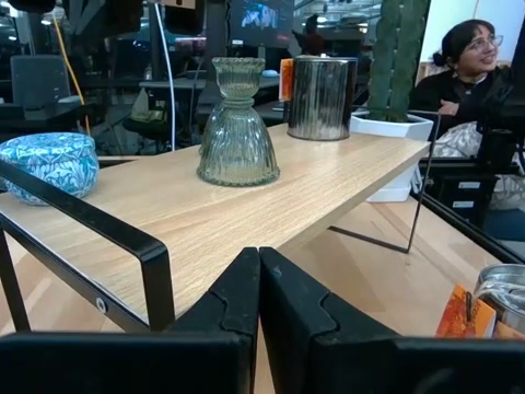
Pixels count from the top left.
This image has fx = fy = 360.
wrist view, how much up or down to line the jaws with the orange tag at (456,327)? You need 4 inches down.
Estimate how far the orange tag at (456,327) sits to the left or right of the gripper tips. 6 inches to the right, approximately.
What is the projected distance from the fingertips to the orange tag at (456,327) along the approach direction? Close to 4 inches.
